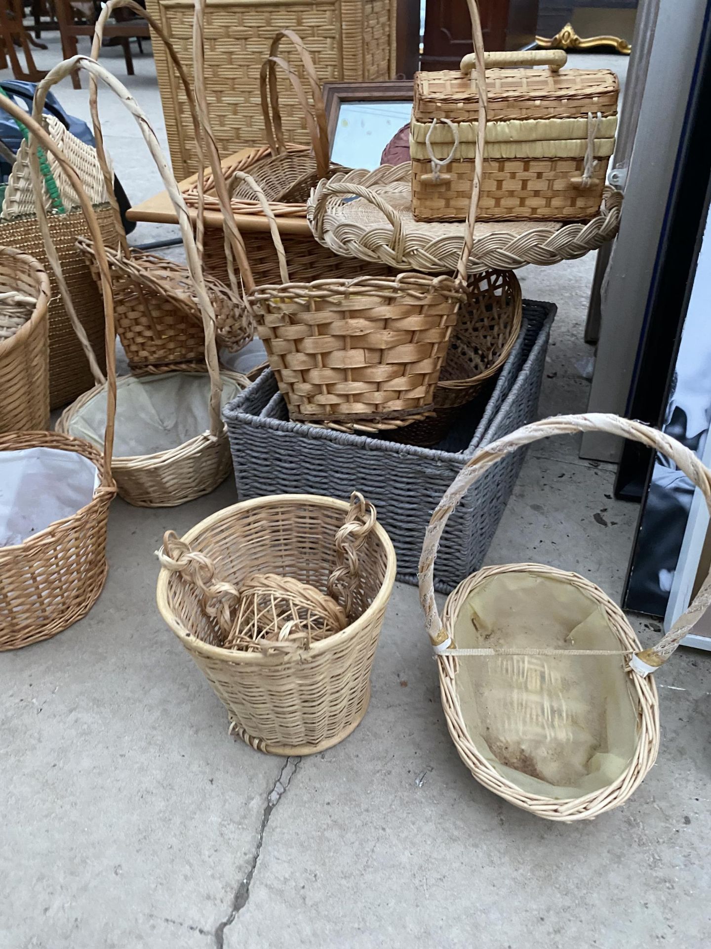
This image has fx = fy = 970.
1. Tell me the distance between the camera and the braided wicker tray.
About 4.1 ft.
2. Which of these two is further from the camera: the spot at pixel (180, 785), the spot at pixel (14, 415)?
The spot at pixel (14, 415).
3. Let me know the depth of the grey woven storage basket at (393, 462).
About 4.1 ft.
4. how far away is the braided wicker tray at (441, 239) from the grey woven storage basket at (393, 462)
About 1.0 ft.
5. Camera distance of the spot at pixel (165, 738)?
About 3.9 ft.
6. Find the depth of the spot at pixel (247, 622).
About 3.8 ft.
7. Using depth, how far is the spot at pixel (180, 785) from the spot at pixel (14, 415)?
About 1.9 ft.
